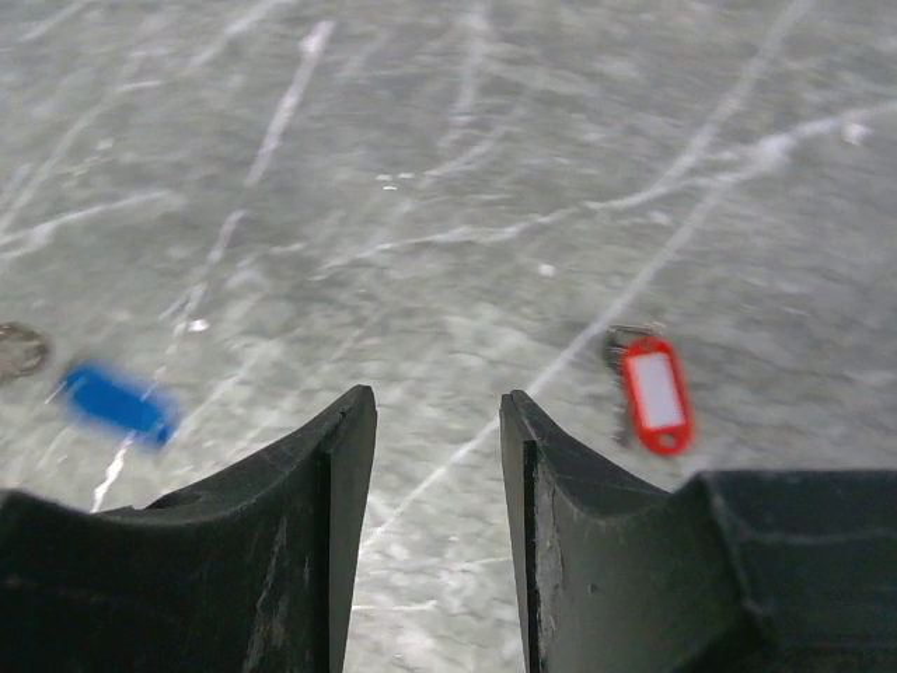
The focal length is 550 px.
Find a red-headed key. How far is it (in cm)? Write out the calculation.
Position in the image: (649, 363)
Edges: (639, 338), (673, 453)
Apparent size = sqrt((673 - 639)^2 + (453 - 338)^2) = 120 px
True size: about 4.9 cm
Depth = focal length * true size / apparent size = 550 * 4.9 / 120 = 22.5 cm
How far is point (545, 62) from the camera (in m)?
0.265
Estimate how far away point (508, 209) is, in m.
0.257
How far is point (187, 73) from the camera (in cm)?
30.9
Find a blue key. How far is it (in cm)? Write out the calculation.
Position in the image: (101, 396)
Edges: (109, 427), (129, 377)
Apparent size = sqrt((129 - 109)^2 + (427 - 377)^2) = 54 px
True size: about 2.7 cm
Depth = focal length * true size / apparent size = 550 * 2.7 / 54 = 27.5 cm
